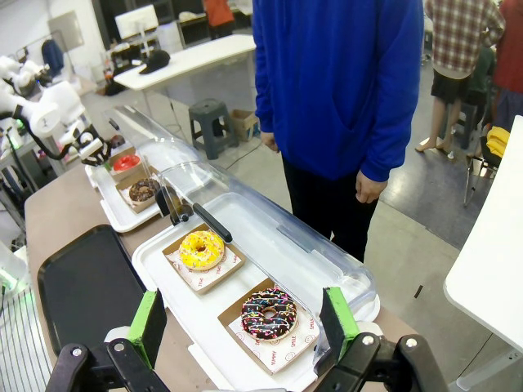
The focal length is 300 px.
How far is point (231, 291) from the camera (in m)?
0.548
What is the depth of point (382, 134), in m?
0.592
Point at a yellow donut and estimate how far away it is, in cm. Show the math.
Position in the image: (202, 249)
Opposite edges: (179, 251), (224, 251)
Size in the image = 224 - 179 = 45 px
Actual size ≈ 9.5 cm
Depth = focal length · actual size / size in the image = 300 · 9.5 / 45 = 63.3 cm
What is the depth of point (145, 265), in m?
0.610
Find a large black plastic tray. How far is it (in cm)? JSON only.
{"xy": [91, 289], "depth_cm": 58.2}
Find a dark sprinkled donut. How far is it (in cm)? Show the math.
Position in the image: (271, 300)
Opposite edges: (241, 314), (296, 314)
Size in the image = 296 - 241 = 55 px
Actual size ≈ 9.1 cm
Depth = focal length · actual size / size in the image = 300 · 9.1 / 55 = 49.6 cm
